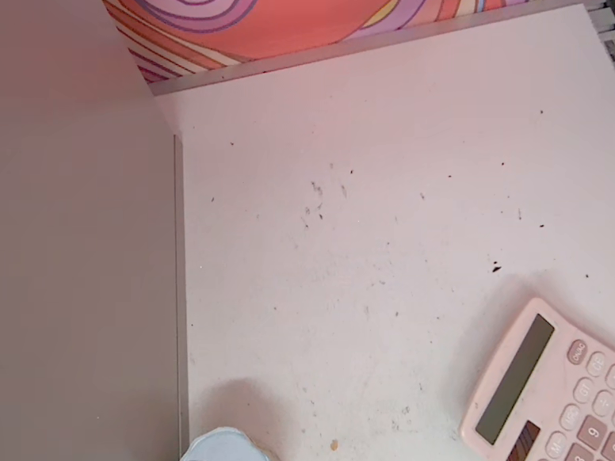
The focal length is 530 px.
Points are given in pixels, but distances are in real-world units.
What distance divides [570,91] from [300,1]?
28.8 centimetres

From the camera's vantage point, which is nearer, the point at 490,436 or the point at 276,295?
the point at 490,436

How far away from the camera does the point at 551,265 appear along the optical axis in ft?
1.59

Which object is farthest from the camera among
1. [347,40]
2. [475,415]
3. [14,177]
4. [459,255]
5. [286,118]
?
[347,40]

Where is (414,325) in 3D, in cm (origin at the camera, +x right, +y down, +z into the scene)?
(8.7, 7.7, 47.5)

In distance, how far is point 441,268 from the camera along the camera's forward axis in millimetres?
493

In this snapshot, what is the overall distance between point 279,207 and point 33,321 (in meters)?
0.31

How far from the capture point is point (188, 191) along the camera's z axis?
1.835ft

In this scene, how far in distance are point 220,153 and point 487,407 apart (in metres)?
0.34

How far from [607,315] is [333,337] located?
0.22 metres

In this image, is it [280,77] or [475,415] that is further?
[280,77]

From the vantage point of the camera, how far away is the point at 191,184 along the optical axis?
56.1 cm

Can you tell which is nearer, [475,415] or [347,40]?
[475,415]

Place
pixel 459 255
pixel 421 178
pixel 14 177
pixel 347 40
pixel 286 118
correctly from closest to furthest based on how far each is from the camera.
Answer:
pixel 14 177 < pixel 459 255 < pixel 421 178 < pixel 286 118 < pixel 347 40

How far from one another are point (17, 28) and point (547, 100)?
1.577 ft

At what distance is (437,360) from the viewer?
0.46 metres

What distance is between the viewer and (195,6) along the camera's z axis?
57.5 cm

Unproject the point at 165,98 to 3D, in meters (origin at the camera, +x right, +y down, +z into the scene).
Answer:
(-0.173, -0.147, 0.616)

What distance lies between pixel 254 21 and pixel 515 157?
12.17 inches

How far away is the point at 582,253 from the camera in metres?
0.48

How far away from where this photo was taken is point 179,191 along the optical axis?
54.7 centimetres

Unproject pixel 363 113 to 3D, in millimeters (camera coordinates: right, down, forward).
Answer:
(54, -116, 573)

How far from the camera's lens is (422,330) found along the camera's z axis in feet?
1.55
